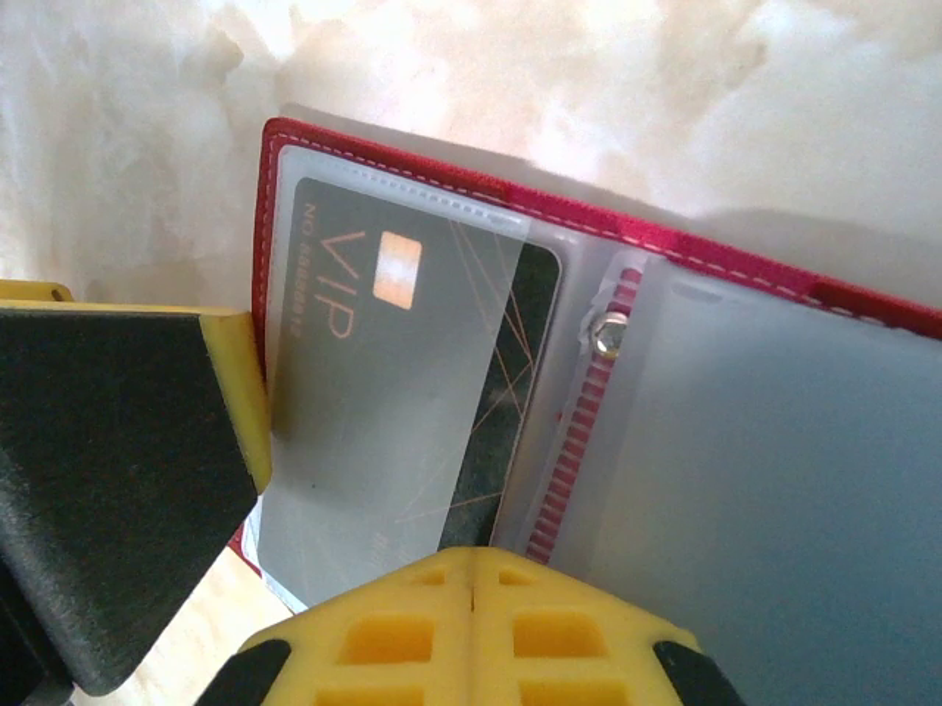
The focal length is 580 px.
Q: need to line the fingers up with the black credit card near (383, 397), which way, left or right?
A: left
Q: to get to the red card holder near (442, 174), which way does the gripper go and how far on each axis
Use inches.
A: 0.2in left, 2.3in up, 1.2in forward
Q: In the end effector frame, what up/down move lines me up with the black credit card near (383, 397)? Use inches.
A: 0.8in up
Q: How far is it, along the gripper's heading, from the fingertips to the black credit card near (383, 397)? Use inches.
A: 0.9in
